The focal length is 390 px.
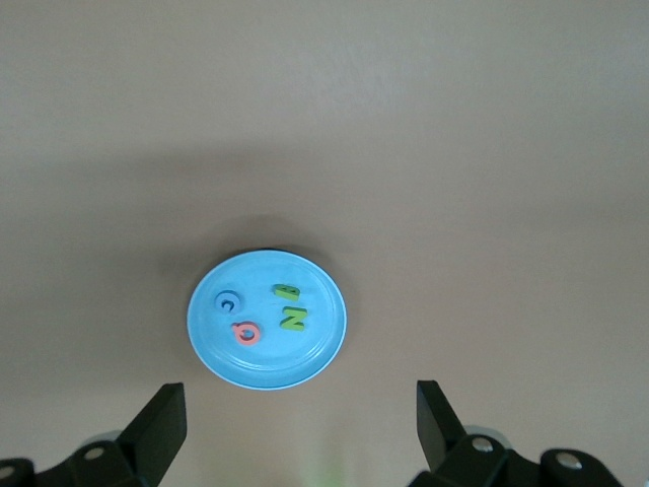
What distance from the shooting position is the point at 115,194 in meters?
0.447

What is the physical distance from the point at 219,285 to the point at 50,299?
8.16 inches

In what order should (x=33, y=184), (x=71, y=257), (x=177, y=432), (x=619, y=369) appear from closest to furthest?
(x=177, y=432), (x=33, y=184), (x=71, y=257), (x=619, y=369)

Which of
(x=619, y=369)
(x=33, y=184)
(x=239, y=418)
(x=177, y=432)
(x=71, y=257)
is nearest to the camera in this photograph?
(x=177, y=432)

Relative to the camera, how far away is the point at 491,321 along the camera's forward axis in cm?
55.3

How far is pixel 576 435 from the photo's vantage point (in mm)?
641

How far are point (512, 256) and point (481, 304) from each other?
0.079 metres

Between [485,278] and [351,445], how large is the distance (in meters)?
0.324

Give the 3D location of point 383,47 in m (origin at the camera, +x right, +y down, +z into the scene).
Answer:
(0.063, -0.217, 0.427)

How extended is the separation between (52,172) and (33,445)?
1.277ft

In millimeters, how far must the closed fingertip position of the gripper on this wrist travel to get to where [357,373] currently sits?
417

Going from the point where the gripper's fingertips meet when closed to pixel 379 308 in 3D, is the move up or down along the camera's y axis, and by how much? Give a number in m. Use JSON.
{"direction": "down", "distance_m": 0.026}

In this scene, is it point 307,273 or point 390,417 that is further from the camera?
point 390,417

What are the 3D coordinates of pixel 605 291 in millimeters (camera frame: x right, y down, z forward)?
(401, 67, 558)

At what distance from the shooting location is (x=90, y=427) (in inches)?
21.34

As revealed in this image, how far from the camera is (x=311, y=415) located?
1.881ft

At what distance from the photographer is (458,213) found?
0.498 m

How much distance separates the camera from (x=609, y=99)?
1.546ft

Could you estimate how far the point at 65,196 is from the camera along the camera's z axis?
44.2cm

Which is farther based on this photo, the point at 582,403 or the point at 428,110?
the point at 582,403

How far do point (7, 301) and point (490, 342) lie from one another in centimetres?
63.5

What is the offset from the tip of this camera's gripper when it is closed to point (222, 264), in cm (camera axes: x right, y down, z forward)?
(-11.1, -3.7, 29.6)

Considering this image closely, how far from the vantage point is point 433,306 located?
536mm

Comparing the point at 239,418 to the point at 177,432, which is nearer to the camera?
the point at 177,432

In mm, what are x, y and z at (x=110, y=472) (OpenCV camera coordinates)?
(-53, 56, 95)

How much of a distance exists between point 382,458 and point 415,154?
0.466m

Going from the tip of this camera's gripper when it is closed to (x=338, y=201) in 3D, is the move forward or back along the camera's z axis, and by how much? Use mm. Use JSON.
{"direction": "forward", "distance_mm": 313}
